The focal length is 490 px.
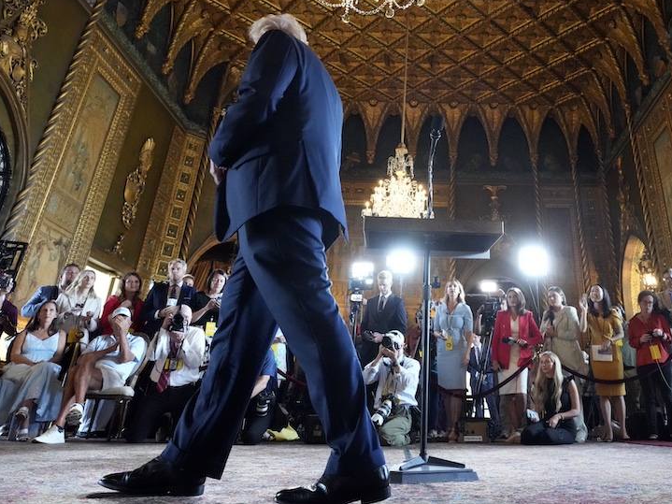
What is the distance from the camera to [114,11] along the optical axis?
954 centimetres

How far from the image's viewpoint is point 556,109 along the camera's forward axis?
12.7 metres

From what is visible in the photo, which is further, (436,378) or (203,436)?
(436,378)

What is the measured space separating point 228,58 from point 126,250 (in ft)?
17.4

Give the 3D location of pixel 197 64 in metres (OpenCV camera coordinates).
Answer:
(-3.05, -4.31, 11.86)

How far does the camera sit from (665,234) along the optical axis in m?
8.30

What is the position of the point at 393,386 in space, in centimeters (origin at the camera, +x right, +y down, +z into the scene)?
(53, 120, 437)

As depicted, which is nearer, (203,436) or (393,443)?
(203,436)

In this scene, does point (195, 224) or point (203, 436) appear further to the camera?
point (195, 224)

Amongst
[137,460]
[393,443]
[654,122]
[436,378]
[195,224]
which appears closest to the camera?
[137,460]

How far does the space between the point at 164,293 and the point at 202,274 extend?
11736mm

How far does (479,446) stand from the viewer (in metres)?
4.00

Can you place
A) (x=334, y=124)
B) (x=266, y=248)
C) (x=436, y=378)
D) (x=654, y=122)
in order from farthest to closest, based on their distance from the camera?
(x=654, y=122) → (x=436, y=378) → (x=334, y=124) → (x=266, y=248)

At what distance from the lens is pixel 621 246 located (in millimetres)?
11079

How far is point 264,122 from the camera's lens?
1.40 m

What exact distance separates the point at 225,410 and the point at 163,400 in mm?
3315

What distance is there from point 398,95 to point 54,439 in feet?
37.8

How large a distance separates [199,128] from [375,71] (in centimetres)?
450

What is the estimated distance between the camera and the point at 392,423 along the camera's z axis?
13.7 feet

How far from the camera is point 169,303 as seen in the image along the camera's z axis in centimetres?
495

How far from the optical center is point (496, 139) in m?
13.0

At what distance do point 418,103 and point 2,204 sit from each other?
9.47 m

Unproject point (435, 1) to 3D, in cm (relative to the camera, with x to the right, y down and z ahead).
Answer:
(212, -530, 1002)
